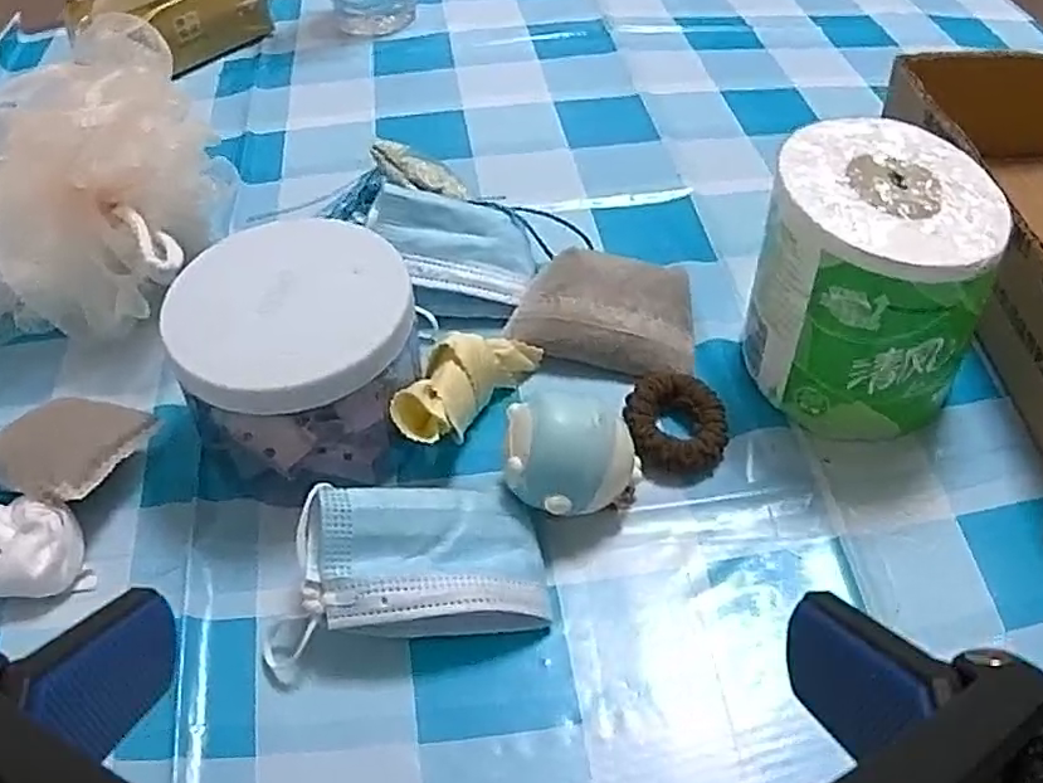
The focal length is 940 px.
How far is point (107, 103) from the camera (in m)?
0.401
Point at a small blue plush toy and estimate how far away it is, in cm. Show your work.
Position in the image: (573, 460)
Edge pixels: (505, 447), (636, 457)
Apparent size = √((636 − 505)² + (457 − 447)²) = 131 px
Actual size ≈ 4.9 cm
Distance = focal length × actual size ÷ apparent size = 940 × 4.9 ÷ 131 = 35.2 cm
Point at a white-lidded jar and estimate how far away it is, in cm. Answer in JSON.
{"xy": [287, 334], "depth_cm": 33.9}
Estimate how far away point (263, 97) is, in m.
0.603
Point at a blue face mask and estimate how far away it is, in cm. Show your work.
Position in the image: (399, 562)
Edge pixels: (302, 584), (533, 535)
Apparent size = √((533 − 302)² + (584 − 535)²) = 236 px
Actual size ≈ 8.7 cm
Distance = focal length × actual size ÷ apparent size = 940 × 8.7 ÷ 236 = 34.7 cm
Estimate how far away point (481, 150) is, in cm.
54.2
